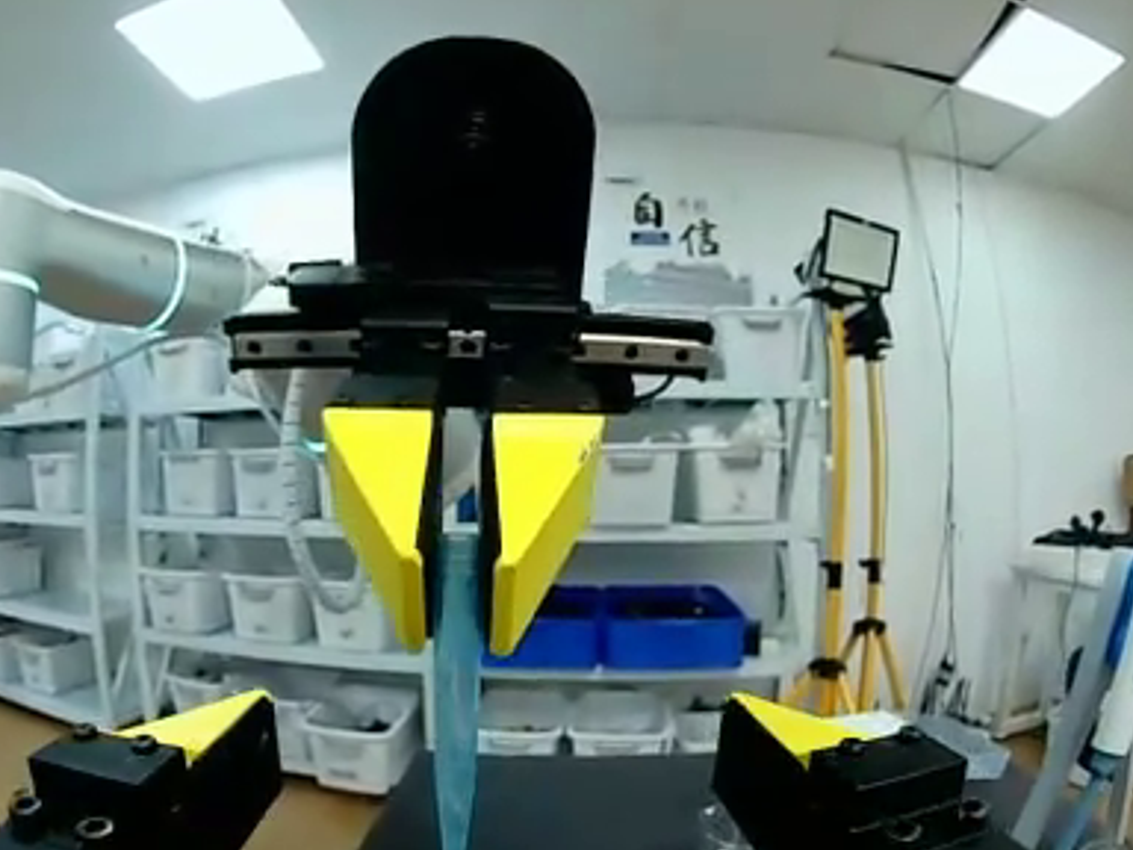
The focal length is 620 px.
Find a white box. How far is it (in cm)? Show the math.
Position in the image: (638, 473)
Opposite edges: (634, 444), (634, 526)
Size in pixels = 526 − 444 = 82 px
Actual size ≈ 23.2 cm
Distance = focal length × actual size ÷ size in pixels = 620 × 23.2 ÷ 82 = 175.4 cm
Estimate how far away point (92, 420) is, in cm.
199.1
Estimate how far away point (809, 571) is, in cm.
211.3
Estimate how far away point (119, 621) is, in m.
2.278
